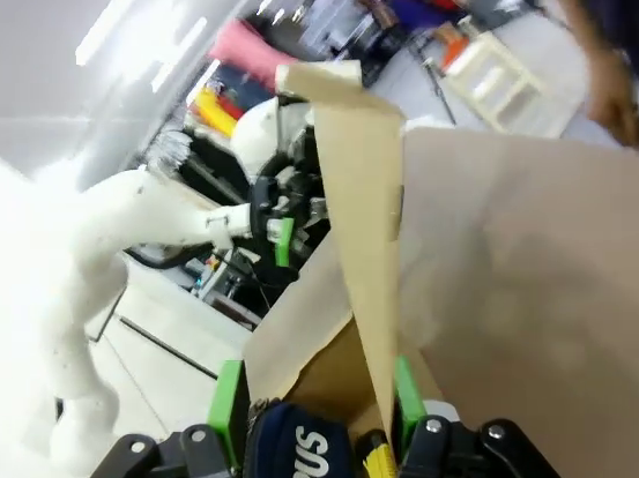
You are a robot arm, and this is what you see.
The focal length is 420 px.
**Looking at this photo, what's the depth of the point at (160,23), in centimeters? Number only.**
359.7

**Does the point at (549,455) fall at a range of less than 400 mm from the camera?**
Yes.

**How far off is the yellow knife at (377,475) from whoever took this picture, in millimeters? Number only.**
297

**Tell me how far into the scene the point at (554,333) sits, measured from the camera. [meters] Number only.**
0.261

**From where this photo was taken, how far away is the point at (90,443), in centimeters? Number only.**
61.4

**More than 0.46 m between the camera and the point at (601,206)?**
No.

